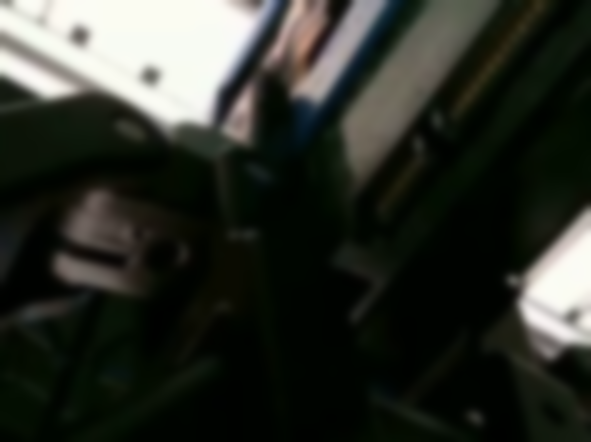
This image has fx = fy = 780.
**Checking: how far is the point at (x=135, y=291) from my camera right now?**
~0.113 metres

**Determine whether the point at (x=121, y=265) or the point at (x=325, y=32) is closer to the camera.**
The point at (x=121, y=265)

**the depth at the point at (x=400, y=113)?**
~0.115 metres

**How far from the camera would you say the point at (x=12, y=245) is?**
~0.096 metres

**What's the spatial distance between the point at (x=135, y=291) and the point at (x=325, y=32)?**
~0.071 metres

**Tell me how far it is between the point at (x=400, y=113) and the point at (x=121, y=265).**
~0.046 metres

